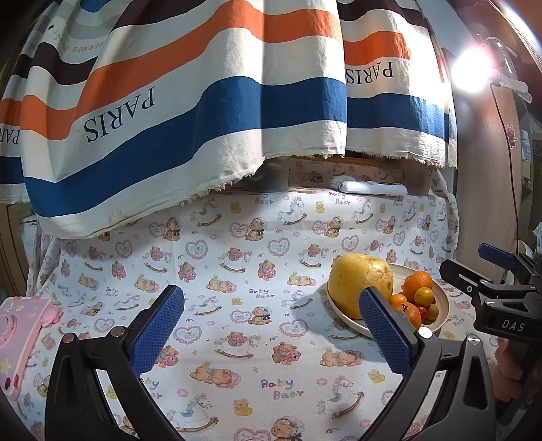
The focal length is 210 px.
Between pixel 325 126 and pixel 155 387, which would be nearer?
pixel 155 387

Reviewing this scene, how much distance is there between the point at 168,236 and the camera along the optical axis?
30.0 cm

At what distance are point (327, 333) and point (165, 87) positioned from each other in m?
0.378

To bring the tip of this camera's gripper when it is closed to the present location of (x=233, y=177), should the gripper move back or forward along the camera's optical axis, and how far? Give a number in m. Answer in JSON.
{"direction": "forward", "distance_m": 0.073}

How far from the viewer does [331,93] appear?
0.227 meters

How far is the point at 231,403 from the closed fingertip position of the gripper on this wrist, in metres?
0.126

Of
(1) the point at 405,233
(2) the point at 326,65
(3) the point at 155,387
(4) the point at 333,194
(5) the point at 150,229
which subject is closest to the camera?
(3) the point at 155,387

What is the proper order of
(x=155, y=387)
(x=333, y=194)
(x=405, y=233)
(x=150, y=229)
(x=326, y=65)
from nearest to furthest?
1. (x=155, y=387)
2. (x=326, y=65)
3. (x=150, y=229)
4. (x=333, y=194)
5. (x=405, y=233)

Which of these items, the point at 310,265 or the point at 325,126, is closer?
the point at 325,126

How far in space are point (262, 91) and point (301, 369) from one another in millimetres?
335

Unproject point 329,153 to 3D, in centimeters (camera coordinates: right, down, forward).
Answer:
(7.6, -9.5, 25.0)

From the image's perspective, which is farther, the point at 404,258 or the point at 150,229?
the point at 404,258

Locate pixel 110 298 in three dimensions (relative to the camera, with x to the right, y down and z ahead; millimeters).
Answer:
(-265, 119, 257)

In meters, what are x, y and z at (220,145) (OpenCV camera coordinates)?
(-0.049, -0.081, 0.191)

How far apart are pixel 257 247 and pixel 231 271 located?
58 millimetres

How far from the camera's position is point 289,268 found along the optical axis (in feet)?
1.140

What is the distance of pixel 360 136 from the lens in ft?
1.171

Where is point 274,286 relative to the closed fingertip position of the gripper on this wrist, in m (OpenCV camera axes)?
(0.008, 0.062, 0.198)

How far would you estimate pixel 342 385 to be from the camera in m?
0.147

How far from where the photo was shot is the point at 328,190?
35.5 cm

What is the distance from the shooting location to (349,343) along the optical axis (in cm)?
20.2

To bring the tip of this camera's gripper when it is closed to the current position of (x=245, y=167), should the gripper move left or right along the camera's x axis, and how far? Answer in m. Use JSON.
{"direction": "left", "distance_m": 0.026}

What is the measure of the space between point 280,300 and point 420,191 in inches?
15.44

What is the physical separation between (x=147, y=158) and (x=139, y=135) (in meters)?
0.038

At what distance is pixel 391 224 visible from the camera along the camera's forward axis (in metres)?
0.364

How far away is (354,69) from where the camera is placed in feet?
1.006

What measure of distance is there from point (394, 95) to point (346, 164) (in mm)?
219
